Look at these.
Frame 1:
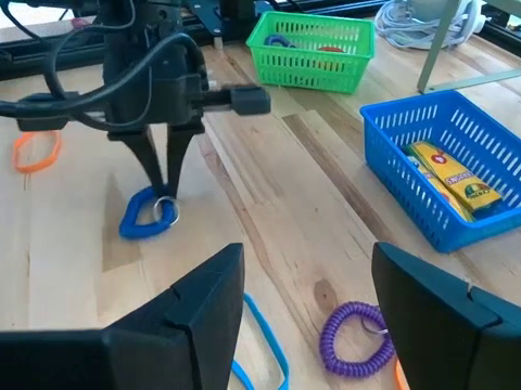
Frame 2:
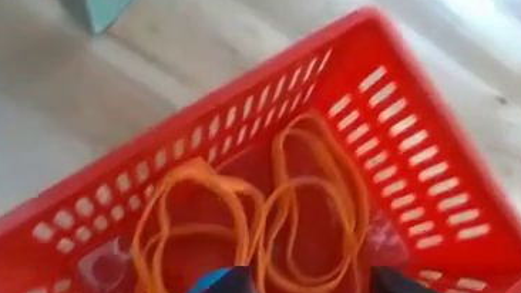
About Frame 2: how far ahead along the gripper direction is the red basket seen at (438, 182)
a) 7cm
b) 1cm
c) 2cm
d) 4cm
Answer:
a
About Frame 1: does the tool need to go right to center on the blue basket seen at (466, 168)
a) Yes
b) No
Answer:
a
